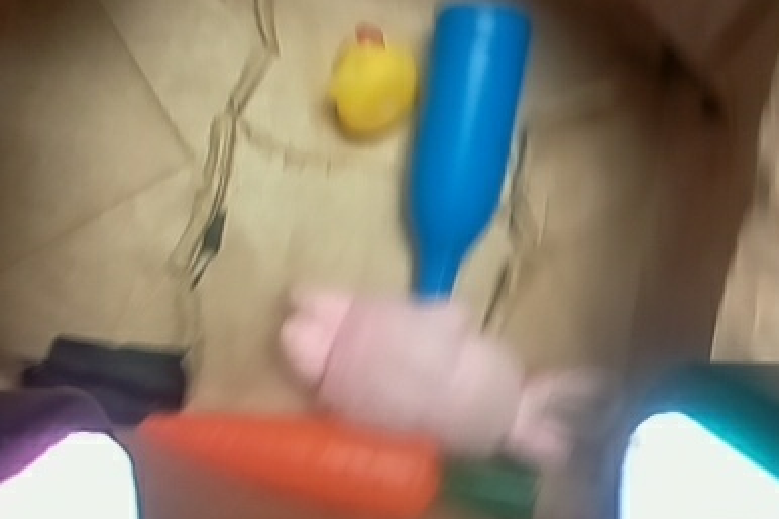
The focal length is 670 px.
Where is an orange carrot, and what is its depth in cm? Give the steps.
Position in the image: (317, 467)
Endpoints: (146, 421), (437, 491)
Apparent size = √((437 − 146)² + (491 − 421)²) = 299 px
Actual size ≈ 9.2 cm
Distance from the camera = focal length × actual size ÷ apparent size = 670 × 9.2 ÷ 299 = 20.6 cm
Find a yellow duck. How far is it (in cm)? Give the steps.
Position in the image: (370, 85)
Endpoints: (351, 138), (392, 42)
Apparent size = √((392 − 351)² + (138 − 42)²) = 104 px
Actual size ≈ 3.5 cm
Distance from the camera = focal length × actual size ÷ apparent size = 670 × 3.5 ÷ 104 = 22.5 cm
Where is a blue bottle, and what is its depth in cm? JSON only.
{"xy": [461, 138], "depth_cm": 21.2}
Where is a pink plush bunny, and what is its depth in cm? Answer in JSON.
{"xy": [420, 372], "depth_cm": 19.1}
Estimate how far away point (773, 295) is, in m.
0.143
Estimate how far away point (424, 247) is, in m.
0.219
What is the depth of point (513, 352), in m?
0.229
